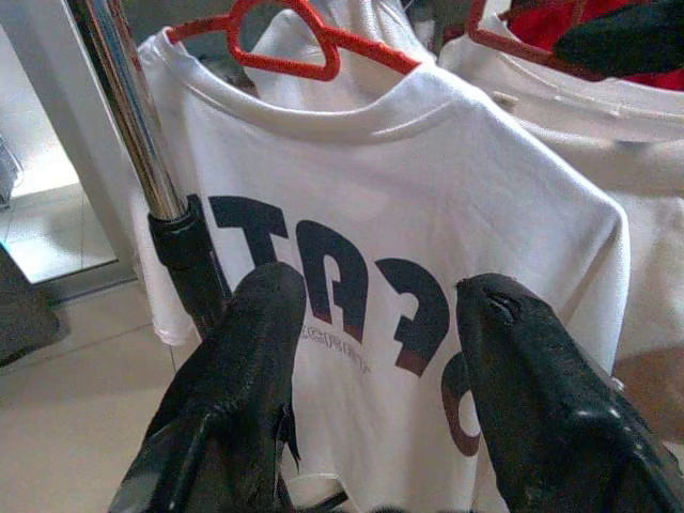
- The point at (377,199) — depth in centimeters? No need to be exact.
= 27
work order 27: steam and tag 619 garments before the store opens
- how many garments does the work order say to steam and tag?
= 619 garments
- Which is closest to the camera between the lettered shirt @ (429,215) and the point at (544,109)?
= lettered shirt @ (429,215)
- Is the point at (550,279) further away from the camera than the point at (241,357)?
= yes
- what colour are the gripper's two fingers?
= they're black.
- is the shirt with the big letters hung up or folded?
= it's hung up.
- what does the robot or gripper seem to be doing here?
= it seems to be reaching for a piece of clothing on a rack.
